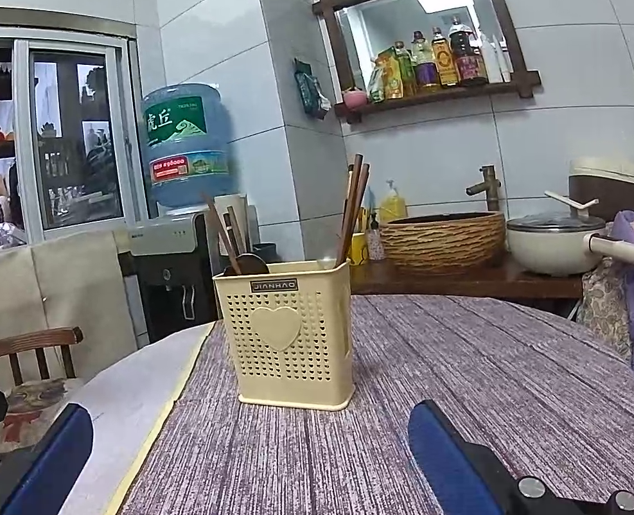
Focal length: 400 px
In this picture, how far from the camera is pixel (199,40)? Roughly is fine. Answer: approx. 49 in
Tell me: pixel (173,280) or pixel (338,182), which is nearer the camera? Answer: pixel (173,280)
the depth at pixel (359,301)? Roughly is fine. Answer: approx. 34 in
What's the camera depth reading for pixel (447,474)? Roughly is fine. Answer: approx. 4 in
